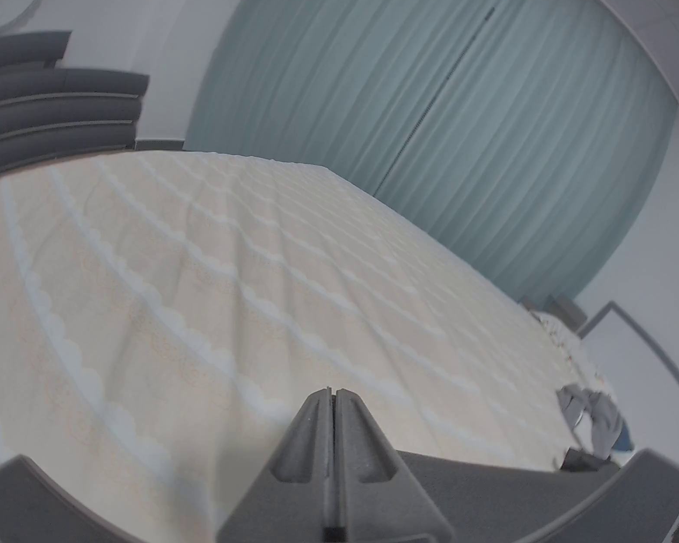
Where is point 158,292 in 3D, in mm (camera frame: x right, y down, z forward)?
(-152, 17, 157)

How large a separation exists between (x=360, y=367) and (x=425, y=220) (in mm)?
1309

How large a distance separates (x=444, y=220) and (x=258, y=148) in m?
1.366

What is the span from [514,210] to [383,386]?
1.500 metres

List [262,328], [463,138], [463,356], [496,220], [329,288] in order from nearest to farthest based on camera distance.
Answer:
[262,328]
[329,288]
[463,356]
[463,138]
[496,220]

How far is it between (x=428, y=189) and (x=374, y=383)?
1.317 meters

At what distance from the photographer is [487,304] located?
0.653 metres

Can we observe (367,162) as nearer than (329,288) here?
No

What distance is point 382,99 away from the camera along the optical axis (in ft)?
3.696

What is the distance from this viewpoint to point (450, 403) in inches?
8.89

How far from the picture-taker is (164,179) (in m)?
0.294

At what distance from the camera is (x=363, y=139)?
1.252m

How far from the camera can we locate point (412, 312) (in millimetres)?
346

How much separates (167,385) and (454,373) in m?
0.323

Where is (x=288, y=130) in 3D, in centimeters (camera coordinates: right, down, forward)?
(-33.4, -94.6, 135.2)

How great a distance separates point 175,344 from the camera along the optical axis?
5.32 inches

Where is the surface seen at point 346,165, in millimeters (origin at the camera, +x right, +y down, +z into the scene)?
(46, -666, 1341)

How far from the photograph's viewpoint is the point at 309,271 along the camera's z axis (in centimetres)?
29.4

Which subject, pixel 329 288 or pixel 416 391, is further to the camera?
pixel 329 288

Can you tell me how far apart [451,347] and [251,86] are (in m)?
1.895

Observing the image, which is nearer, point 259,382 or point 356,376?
point 259,382

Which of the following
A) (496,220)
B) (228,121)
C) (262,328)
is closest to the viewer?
(262,328)

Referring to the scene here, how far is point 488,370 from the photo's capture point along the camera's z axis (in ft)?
1.078
